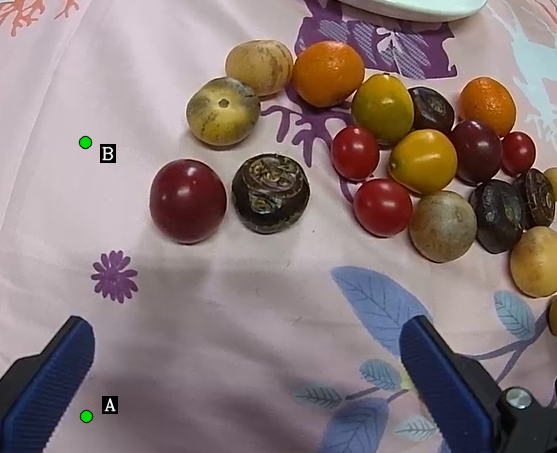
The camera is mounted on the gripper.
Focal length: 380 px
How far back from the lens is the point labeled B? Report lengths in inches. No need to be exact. About 8 inches
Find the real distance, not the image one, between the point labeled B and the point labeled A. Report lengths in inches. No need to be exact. About 6 inches
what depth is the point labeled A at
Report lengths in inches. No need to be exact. About 6 inches
